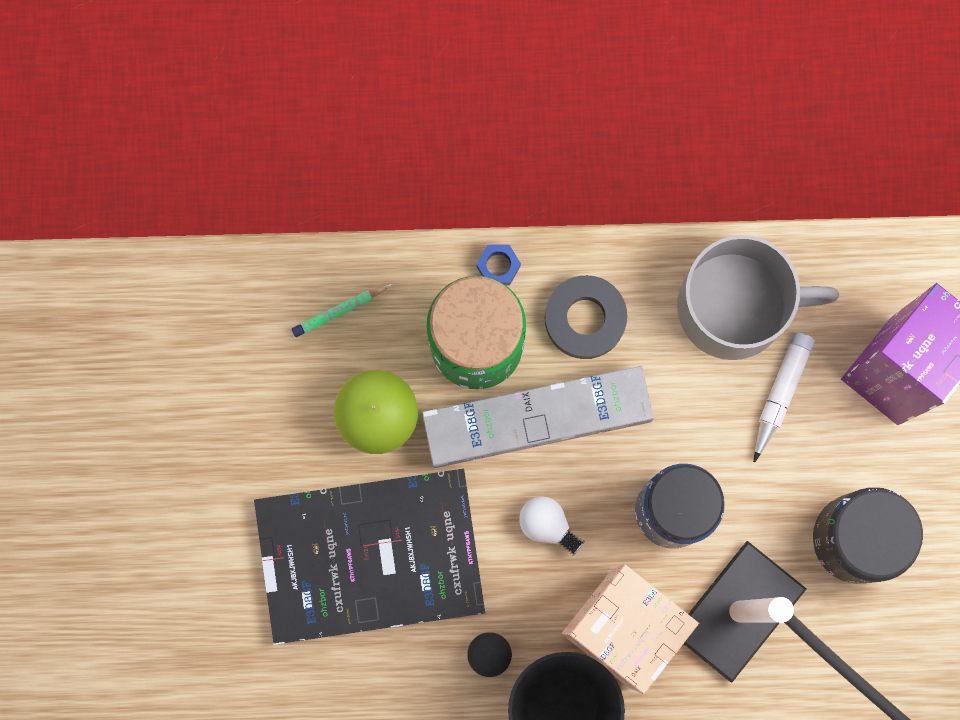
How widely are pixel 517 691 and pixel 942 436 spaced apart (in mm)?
420

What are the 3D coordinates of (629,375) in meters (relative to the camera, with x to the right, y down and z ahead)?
(0.123, 0.013, 1.862)

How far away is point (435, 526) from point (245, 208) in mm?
889

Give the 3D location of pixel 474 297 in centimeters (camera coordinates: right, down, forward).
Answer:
(-0.4, -4.9, 176.6)

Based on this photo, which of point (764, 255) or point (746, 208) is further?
point (746, 208)

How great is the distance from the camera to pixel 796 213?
2.67m

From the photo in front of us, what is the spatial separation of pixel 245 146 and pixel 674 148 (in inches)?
19.90

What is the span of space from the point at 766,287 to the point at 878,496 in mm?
221

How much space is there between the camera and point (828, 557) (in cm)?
182.0

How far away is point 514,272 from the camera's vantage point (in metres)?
1.89

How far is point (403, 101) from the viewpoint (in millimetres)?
2683

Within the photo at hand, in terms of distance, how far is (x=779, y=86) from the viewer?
2684mm

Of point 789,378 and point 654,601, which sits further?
point 789,378

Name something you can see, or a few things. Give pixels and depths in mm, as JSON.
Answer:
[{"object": "box", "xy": [537, 417], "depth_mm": 1858}, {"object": "bulb", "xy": [548, 524], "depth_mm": 1849}]

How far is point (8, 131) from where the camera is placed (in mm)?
2680

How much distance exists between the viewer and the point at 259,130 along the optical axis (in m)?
2.68

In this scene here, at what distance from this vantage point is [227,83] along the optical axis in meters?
2.69

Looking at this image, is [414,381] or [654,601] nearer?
[654,601]
